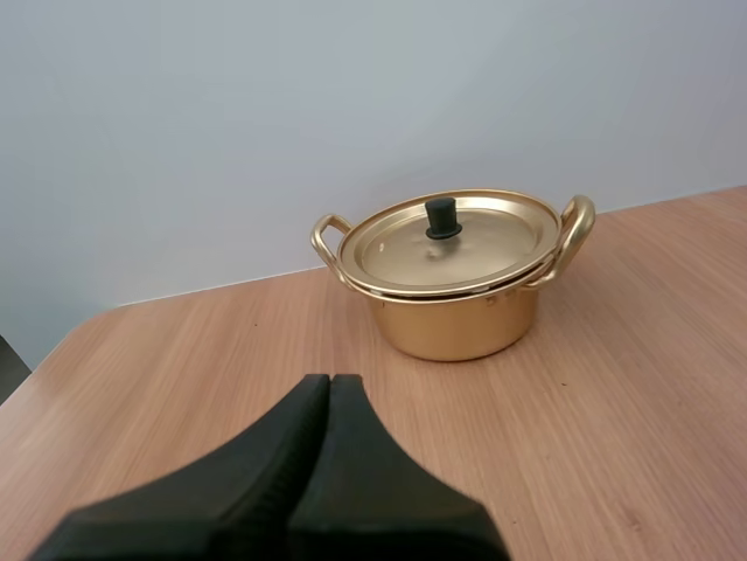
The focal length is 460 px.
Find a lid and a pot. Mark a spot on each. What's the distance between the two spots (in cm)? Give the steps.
Lid: pixel (455, 242), depth ≈ 32.5 cm
Pot: pixel (449, 268), depth ≈ 30.2 cm
Gap in the image plane ≈ 2.0 cm
Depth gap = 32.5 - 30.2 = 2.3 cm
Straight-line distance = sqrt(gap in the image plane^2 + depth gap^2) = sqrt(2.0^2 + 2.3^2) = 3.0 cm
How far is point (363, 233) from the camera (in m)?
0.367
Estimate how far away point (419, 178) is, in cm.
46.1
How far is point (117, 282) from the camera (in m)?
0.510
